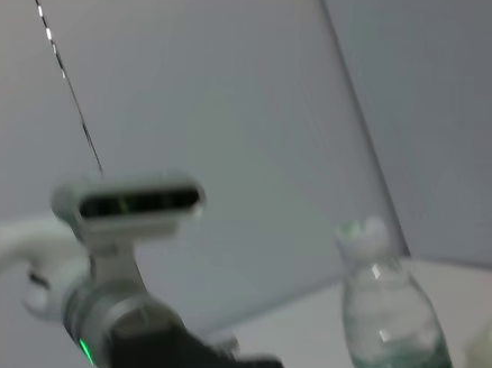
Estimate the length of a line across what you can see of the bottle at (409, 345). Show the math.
Actual size: about 5.9 cm
Opposite edges: (352, 364), (443, 334)
Size in the image = sqrt((443 - 352)^2 + (364 - 334)^2) = 96 px
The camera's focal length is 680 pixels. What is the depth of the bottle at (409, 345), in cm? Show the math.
Depth = focal length * actual size / size in the image = 680 * 5.9 / 96 = 41.8 cm
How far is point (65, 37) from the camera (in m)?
0.849
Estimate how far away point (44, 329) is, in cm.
84.4
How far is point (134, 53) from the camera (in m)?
0.869
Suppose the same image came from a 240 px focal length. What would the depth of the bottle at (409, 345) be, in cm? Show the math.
Depth = focal length * actual size / size in the image = 240 * 5.9 / 96 = 14.8 cm
